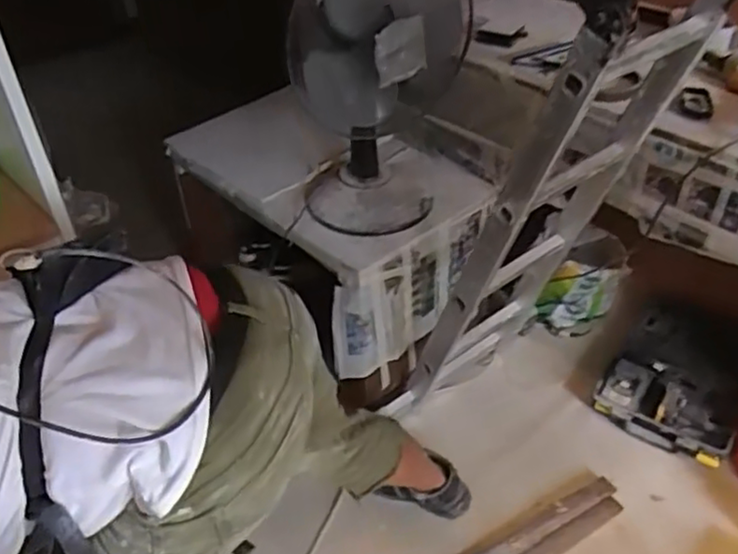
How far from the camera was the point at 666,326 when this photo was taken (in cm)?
188.8

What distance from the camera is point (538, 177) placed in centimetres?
106.7

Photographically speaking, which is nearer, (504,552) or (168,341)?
(168,341)

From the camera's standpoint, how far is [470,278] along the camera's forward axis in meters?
1.35

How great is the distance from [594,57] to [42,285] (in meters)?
0.72

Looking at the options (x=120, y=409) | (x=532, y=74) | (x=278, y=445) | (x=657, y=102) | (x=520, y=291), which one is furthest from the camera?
(x=520, y=291)

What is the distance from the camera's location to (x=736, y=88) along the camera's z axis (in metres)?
1.29

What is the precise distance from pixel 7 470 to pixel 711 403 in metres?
1.57

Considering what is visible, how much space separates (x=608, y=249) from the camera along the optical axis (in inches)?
79.04

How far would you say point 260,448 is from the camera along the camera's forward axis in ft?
2.42

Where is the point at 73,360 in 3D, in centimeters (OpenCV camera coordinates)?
(-30.2, 8.5, 69.5)

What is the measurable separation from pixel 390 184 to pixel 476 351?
562mm

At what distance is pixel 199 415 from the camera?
68.9 centimetres

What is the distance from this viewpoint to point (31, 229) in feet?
3.55

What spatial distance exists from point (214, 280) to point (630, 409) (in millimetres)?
1238

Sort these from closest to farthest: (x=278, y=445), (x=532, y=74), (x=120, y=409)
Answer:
(x=120, y=409) < (x=278, y=445) < (x=532, y=74)

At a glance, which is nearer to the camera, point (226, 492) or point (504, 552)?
point (226, 492)

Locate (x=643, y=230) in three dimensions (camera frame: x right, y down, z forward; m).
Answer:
(0.571, -0.097, 1.414)

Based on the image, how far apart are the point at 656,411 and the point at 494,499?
1.521ft

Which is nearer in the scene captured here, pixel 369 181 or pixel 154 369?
pixel 154 369

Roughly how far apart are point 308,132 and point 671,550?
124.9cm

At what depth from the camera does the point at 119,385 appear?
68.6 cm

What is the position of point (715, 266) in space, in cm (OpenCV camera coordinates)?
(95.9, -2.8, 187.7)
